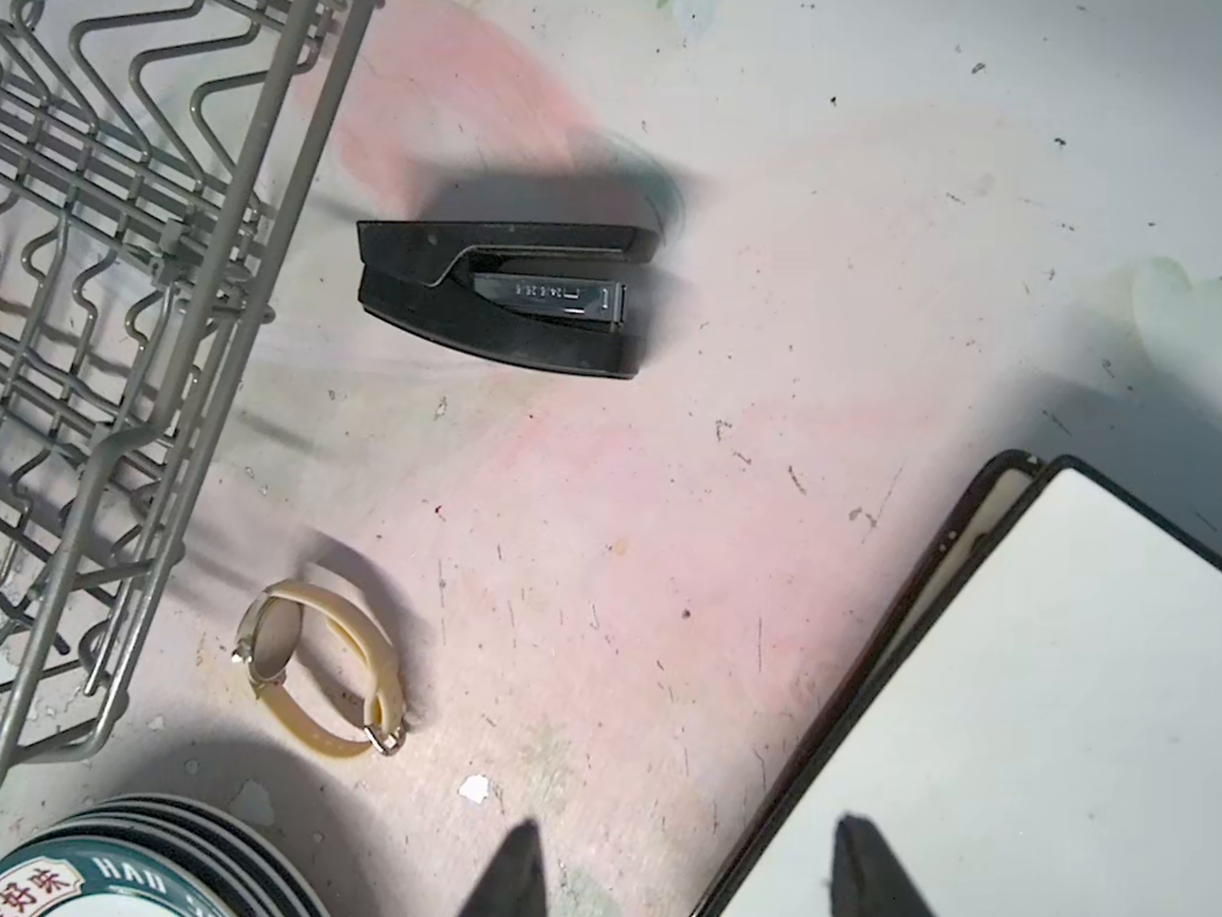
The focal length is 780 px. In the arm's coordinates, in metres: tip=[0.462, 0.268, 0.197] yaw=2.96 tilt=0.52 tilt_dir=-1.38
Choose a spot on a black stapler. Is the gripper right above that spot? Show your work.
Black stapler: at (511, 298)
Spot straight below the gripper: (781, 576)
Error right in the picture ≈ -0.089 m
Error up in the picture ≈ 0.088 m
Picture right, in the arm's axes = (cos(yaw), sin(yaw)) = (cos(2.96), sin(2.96)) = (-0.984, 0.181)
Picture up, in the arm's axes = (-sin(yaw), cos(yaw)) = (-0.181, -0.984)
Move = error right · picture right + error up · picture up = -0.089 · (-0.984, 0.181) + 0.088 · (-0.181, -0.984) = (0.072, -0.103) m
Goal = tip + move = (0.462, 0.268) + (0.072, -0.103) = (0.534, 0.165) m
Distance to move = √(0.072² + (-0.103)²) = 0.126 m
Lined up (within 0.02 m)? 0.126 ≥ 0.02, so no
